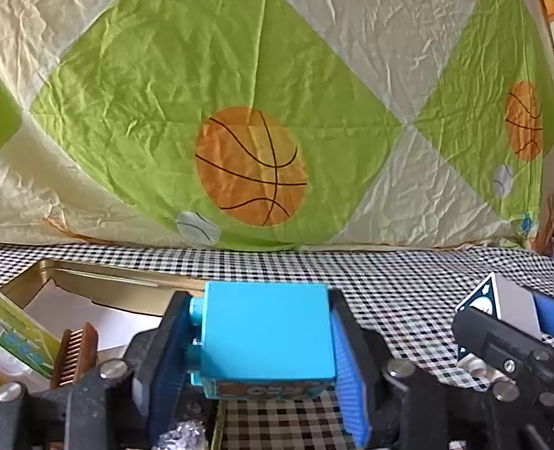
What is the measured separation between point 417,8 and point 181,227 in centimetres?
50.2

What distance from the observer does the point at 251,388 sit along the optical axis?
3.77 inches

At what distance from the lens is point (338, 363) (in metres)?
0.094

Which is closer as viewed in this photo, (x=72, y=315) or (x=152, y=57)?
(x=72, y=315)

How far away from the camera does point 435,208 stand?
0.570 metres

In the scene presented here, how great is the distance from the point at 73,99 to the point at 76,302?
10.17 inches

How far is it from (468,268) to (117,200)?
54.0 centimetres

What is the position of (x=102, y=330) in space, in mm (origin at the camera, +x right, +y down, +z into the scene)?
(-151, 94, 282)

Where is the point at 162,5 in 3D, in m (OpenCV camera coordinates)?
(-0.143, -0.278, 0.382)

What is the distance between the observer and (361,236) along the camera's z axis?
55.5 centimetres

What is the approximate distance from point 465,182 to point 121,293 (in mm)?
560

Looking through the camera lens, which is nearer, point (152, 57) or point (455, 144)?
point (152, 57)

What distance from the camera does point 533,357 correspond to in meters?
0.098

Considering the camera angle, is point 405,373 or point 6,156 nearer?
point 405,373

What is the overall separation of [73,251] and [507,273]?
671 mm

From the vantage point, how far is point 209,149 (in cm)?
45.2

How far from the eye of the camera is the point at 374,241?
566mm

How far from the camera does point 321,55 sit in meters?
0.455

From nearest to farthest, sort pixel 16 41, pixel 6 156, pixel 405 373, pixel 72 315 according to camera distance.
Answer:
1. pixel 405 373
2. pixel 72 315
3. pixel 16 41
4. pixel 6 156

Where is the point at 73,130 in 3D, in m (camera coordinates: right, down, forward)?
(-0.263, -0.121, 0.406)

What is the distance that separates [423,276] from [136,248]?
417 mm

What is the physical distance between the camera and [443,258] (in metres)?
0.560

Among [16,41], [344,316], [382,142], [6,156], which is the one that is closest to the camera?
[344,316]
